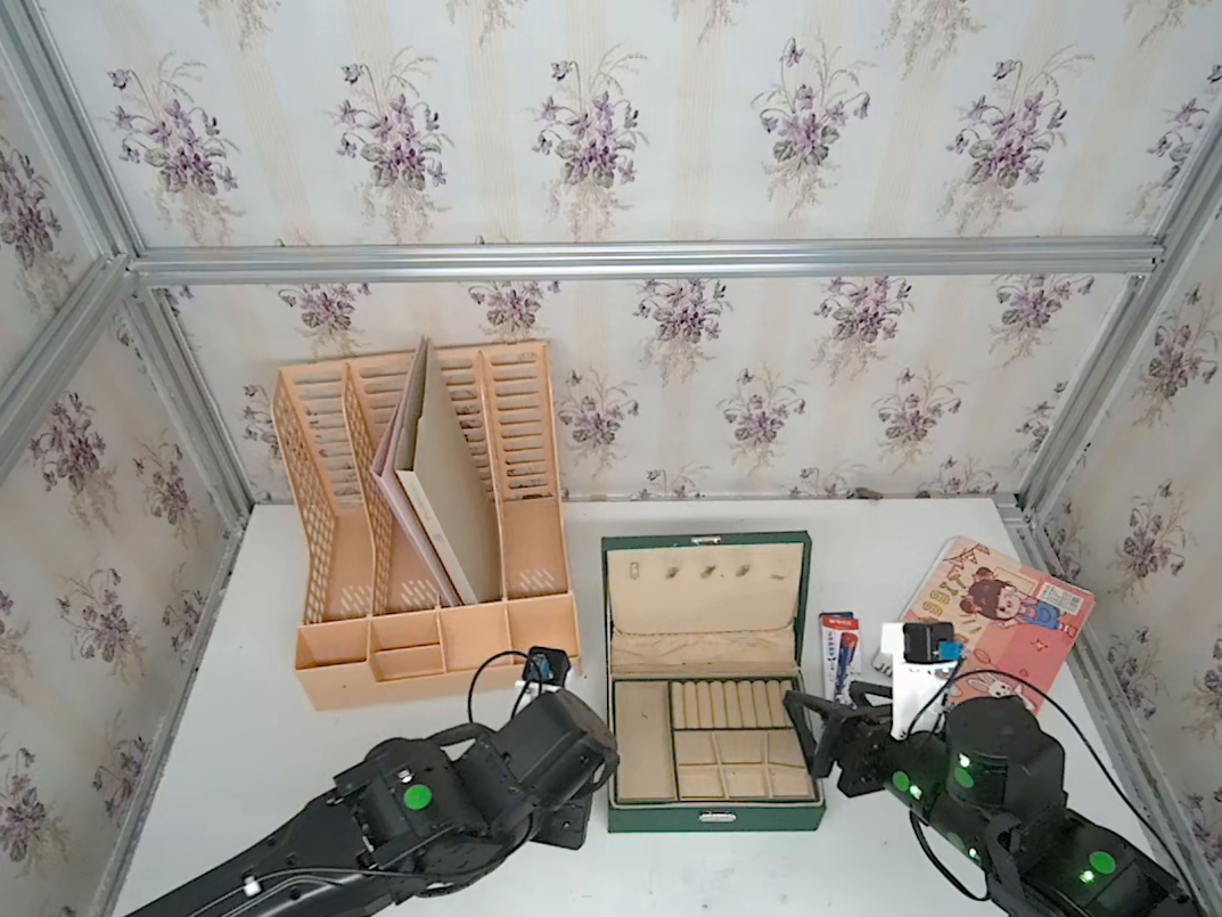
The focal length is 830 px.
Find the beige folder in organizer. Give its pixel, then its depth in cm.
(437, 481), 101.1 cm
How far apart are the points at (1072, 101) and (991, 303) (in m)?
0.234
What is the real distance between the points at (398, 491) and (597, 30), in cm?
49.8
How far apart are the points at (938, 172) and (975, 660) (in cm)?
57.9
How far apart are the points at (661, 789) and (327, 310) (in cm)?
71.4
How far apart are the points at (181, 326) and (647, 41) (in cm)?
64.7
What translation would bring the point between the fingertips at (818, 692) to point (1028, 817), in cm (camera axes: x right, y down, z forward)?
8.4, 5.3, -20.7
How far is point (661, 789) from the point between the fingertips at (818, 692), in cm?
23.7
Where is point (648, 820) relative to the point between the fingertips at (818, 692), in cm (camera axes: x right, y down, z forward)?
-14.6, 15.6, 14.0
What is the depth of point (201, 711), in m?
1.019
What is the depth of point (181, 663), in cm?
109.9
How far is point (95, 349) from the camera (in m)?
0.867
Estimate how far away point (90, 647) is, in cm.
92.5
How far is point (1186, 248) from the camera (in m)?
0.943
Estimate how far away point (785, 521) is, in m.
1.218
